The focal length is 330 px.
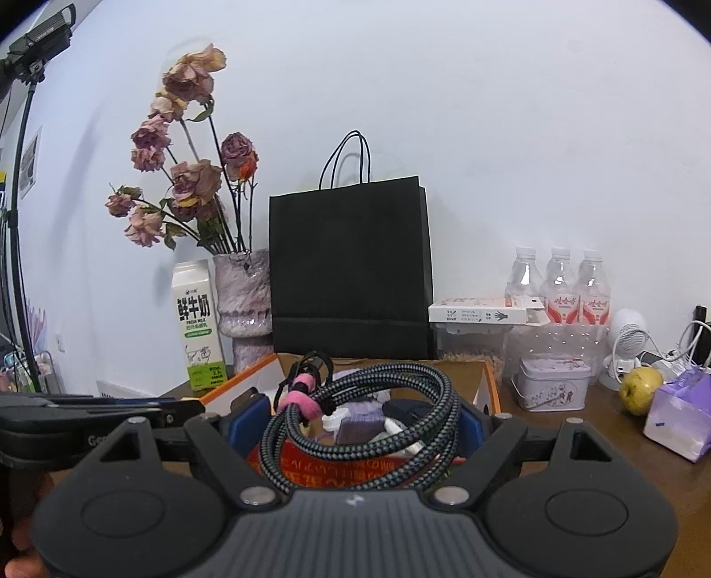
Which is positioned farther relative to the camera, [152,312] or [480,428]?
[152,312]

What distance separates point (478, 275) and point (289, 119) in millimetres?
472

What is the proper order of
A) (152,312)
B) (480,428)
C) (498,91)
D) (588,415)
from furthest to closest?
(152,312) → (498,91) → (588,415) → (480,428)

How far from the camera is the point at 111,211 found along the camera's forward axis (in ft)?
1.660

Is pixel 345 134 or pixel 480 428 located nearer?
pixel 480 428

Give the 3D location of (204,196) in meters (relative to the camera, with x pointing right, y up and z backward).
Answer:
(-0.233, 0.191, -0.443)

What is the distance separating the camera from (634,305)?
1.439ft

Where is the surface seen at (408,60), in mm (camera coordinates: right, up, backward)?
(96, 484, -467)

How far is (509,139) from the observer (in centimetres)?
45.5

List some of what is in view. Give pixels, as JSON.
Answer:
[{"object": "coiled cable", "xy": [443, 404]}, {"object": "pink tie", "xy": [302, 403]}]

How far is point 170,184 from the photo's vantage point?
68.4 centimetres

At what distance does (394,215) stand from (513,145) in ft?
0.861

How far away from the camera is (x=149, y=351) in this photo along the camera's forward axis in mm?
832

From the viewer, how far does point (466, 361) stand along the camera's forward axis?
0.451 m

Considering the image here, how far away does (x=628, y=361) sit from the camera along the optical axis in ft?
1.354

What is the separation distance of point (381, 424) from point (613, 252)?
49.5 centimetres

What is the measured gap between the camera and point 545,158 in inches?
17.43

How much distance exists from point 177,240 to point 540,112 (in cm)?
82.9
